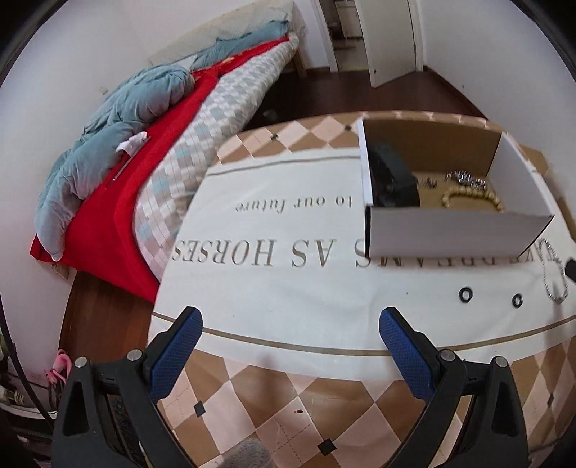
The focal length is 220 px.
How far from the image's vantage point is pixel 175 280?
24.0cm

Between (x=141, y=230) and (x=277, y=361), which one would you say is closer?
(x=277, y=361)

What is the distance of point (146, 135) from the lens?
48.5 centimetres

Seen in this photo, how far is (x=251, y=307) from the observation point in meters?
0.198

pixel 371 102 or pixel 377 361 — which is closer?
pixel 377 361

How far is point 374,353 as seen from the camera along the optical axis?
0.486ft

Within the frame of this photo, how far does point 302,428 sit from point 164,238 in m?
0.329

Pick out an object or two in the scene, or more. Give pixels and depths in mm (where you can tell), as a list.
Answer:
- white cardboard box [446, 230]: 133 mm
- checked cover [288, 403]: 144 mm
- beaded bracelet [471, 198]
- white lettered cloth [288, 280]: 202 mm

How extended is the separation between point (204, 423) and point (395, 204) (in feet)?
0.890

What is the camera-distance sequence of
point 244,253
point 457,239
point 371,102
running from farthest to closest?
point 371,102, point 244,253, point 457,239

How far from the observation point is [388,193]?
0.611ft

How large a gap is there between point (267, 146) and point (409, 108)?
1.267 meters

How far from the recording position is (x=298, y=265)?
207mm

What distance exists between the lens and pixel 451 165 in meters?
0.199

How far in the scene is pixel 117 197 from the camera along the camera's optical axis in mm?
316

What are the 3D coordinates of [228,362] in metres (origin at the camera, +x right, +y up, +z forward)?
(-0.056, -0.107, 0.174)

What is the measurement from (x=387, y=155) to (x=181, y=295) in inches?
10.21

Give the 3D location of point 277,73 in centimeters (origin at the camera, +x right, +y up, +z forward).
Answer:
(-5.7, 78.8, 79.6)
